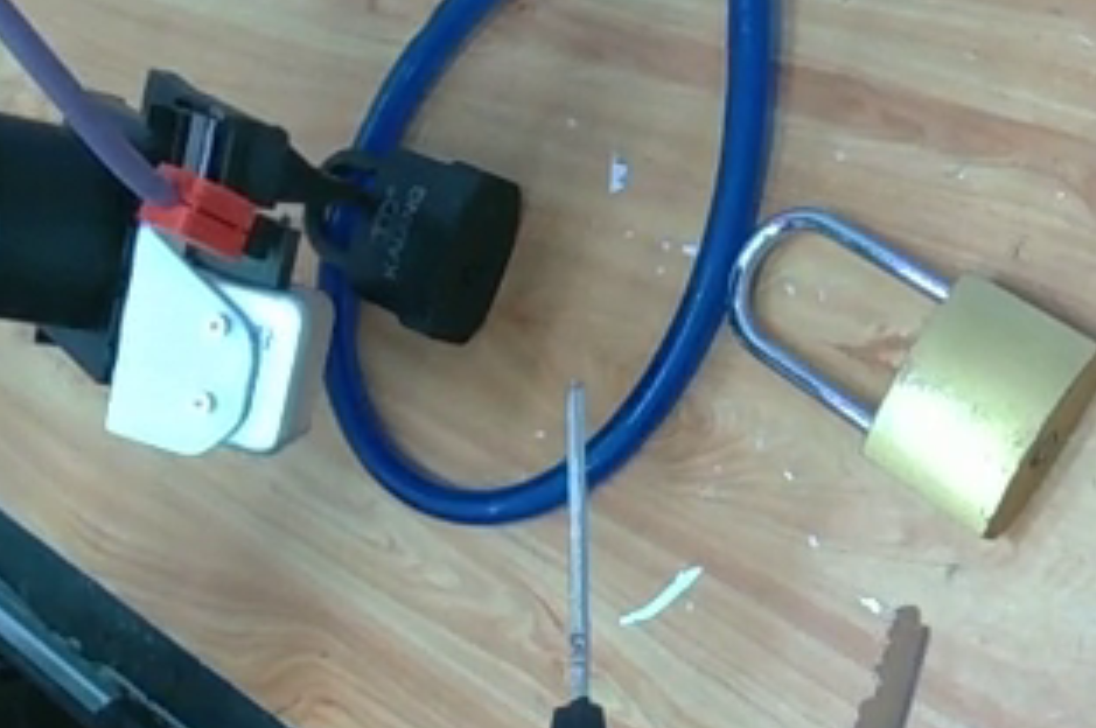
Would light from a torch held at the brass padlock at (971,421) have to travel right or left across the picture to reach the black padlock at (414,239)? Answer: Left
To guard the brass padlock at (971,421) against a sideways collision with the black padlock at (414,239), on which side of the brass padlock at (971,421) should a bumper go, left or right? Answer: Left
